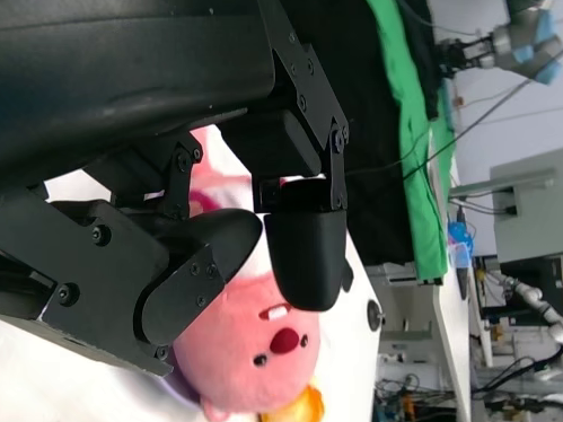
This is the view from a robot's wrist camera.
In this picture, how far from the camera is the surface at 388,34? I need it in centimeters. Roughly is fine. 88 cm.
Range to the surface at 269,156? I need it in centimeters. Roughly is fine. 13 cm.
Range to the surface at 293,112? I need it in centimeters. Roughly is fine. 13 cm.
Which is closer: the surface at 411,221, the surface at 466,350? The surface at 411,221.
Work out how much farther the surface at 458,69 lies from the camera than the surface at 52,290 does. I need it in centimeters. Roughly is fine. 122 cm.
